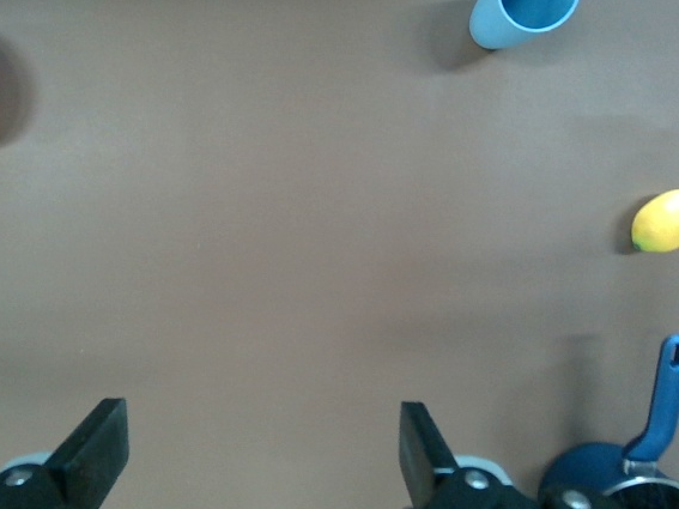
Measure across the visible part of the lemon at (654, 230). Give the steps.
Physical size ≈ 6.2 cm
Edge pixels: (654, 198), (654, 252)
Size in the image = 252 − 198 = 54 px
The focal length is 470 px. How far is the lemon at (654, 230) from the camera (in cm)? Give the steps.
Depth = focal length × physical size / size in the image = 470 × 6.2 / 54 = 54.0 cm
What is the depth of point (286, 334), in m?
0.576
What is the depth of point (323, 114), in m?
0.537
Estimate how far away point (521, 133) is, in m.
0.542
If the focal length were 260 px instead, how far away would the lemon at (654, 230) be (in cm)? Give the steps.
Depth = focal length × physical size / size in the image = 260 × 6.2 / 54 = 29.9 cm
